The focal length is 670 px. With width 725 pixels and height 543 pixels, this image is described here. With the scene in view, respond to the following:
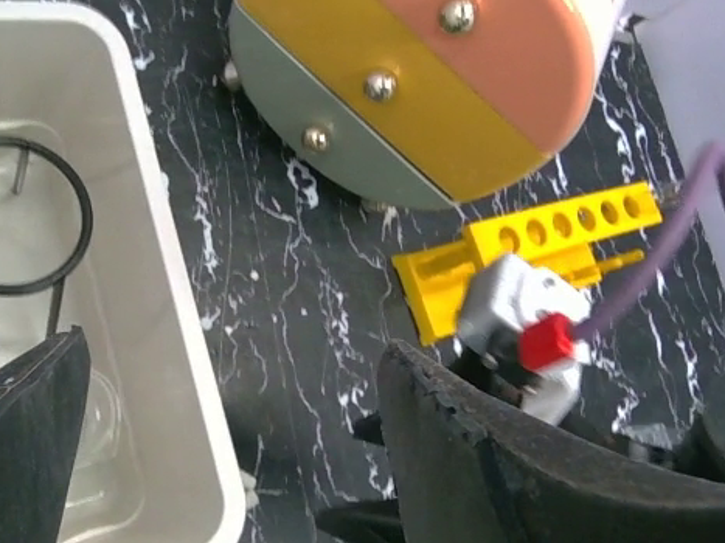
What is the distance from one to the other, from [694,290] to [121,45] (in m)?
0.703

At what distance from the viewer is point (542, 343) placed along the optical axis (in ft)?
0.874

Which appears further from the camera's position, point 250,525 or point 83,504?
point 250,525

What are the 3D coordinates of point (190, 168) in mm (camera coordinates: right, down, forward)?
(-132, -79, 501)

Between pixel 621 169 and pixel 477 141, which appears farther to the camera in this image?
pixel 621 169

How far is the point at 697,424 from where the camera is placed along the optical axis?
0.851ft

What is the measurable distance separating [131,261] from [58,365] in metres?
0.238

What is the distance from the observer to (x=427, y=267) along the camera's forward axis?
575mm

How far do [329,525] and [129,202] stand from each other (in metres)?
0.205

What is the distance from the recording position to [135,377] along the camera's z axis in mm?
367

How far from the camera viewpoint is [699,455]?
0.259m

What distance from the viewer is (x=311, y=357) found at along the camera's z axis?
51.8 centimetres

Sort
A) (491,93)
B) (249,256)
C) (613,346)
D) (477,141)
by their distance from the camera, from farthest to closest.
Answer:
(613,346)
(249,256)
(477,141)
(491,93)

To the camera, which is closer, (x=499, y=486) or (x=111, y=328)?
(x=499, y=486)

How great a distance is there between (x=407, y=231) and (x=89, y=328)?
29.8 cm

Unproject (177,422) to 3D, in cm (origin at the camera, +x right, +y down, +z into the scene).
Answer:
(-9.3, 7.7, 32.9)

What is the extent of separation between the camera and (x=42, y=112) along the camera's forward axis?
386mm

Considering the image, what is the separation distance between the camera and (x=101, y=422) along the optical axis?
0.402 metres

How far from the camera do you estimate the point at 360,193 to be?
54.0 centimetres

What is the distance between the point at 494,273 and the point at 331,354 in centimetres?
25.9

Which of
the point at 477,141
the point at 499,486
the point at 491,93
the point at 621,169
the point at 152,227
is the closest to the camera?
the point at 499,486

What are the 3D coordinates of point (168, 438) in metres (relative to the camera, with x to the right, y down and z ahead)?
(-0.102, 0.088, 0.342)

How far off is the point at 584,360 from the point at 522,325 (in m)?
0.025
